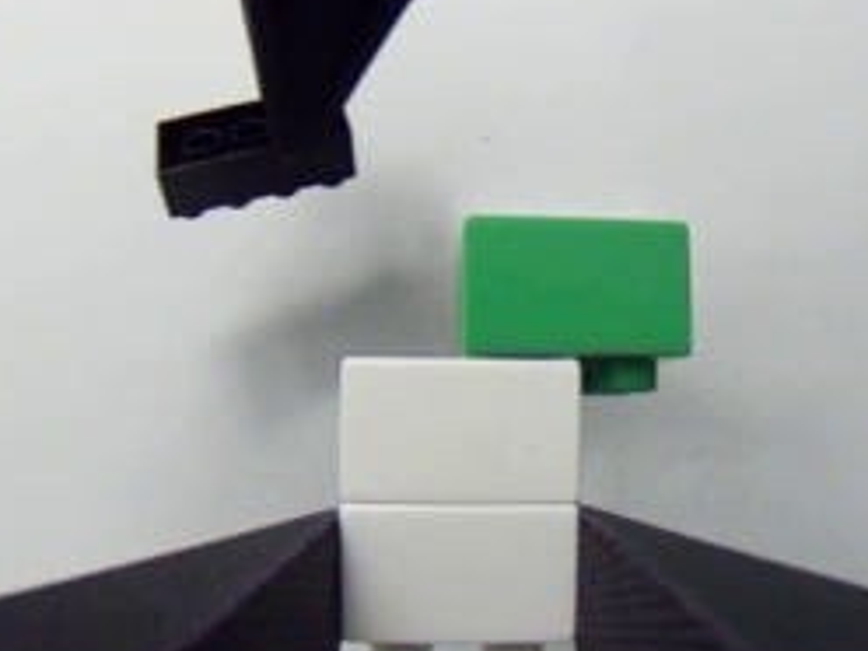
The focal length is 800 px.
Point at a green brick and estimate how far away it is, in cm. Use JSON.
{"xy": [575, 299], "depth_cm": 10.9}
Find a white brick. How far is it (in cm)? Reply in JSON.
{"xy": [460, 484], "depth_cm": 10.5}
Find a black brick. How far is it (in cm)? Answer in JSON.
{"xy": [257, 159], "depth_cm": 23.5}
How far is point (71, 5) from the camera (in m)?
0.453
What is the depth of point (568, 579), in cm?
10.2
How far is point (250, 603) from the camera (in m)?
0.065
